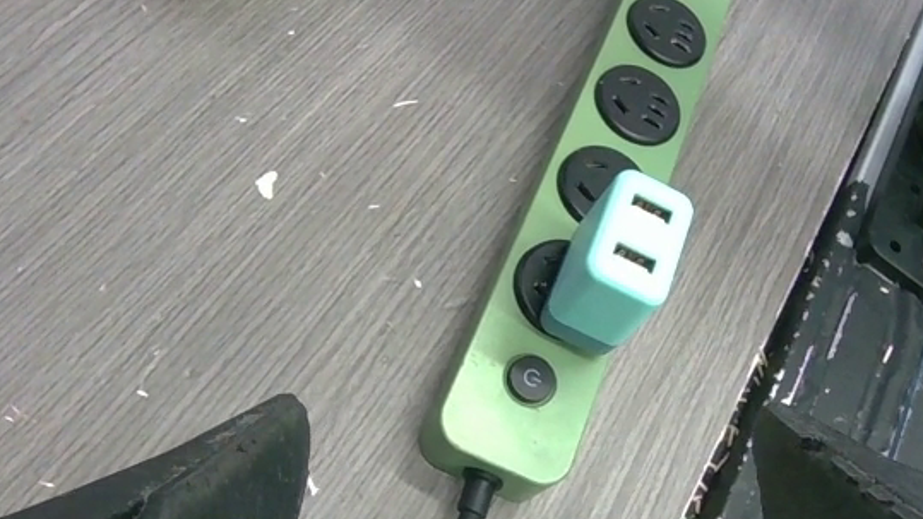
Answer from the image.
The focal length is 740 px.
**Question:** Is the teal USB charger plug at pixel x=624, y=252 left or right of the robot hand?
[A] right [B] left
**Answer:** A

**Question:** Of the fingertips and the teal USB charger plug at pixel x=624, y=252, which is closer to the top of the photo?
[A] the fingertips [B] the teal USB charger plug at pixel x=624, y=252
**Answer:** B

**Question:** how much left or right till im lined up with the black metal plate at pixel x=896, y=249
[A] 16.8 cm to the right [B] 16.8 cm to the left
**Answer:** A

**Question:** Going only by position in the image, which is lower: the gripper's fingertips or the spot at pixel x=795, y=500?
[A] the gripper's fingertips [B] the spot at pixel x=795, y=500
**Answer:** B

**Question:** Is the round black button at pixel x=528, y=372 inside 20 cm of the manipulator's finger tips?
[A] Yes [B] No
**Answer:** A

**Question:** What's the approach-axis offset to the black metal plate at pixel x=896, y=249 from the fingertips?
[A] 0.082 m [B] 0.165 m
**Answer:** B

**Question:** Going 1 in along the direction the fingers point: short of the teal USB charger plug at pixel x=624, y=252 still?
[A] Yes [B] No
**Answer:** A

